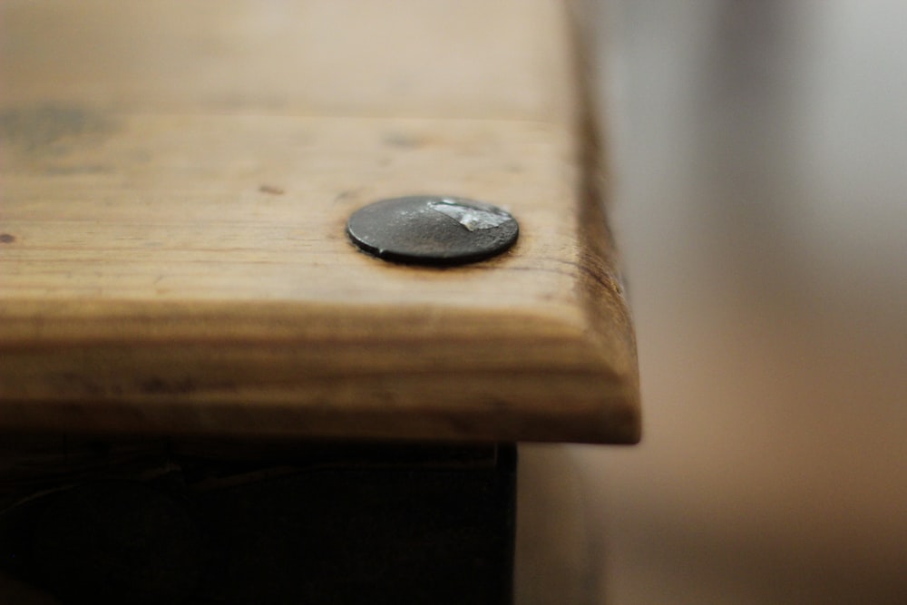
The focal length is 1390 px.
Estimate the extra distance from the camera to the surface at (305, 217) compared with the surface at (255, 307). (Unit: centimetres) No need to be exact. Reply in plain English.
=> Along the optical axis, the surface at (305, 217) lies beyond the surface at (255, 307) by 3 centimetres.
What's the range from the camera to the surface at (287, 396) in centimetres? No need to be exact. Reply in plain English.
=> The range from the camera to the surface at (287, 396) is 18 centimetres.
is the surface at (394, 340) closer than 40 centimetres to the camera
=> Yes
Checking: how far is the round metal fastener at pixel (432, 229) from my camera right now in centimetres? No need to be exact. Reply in plain English.
=> The estimated depth of the round metal fastener at pixel (432, 229) from the camera is 20 centimetres.
The surface at (394, 340) from the round metal fastener at pixel (432, 229), distance in centimetres? No need to be exact. Reply in plain English.
=> The 3D distance between the surface at (394, 340) and the round metal fastener at pixel (432, 229) comes to 3 centimetres.
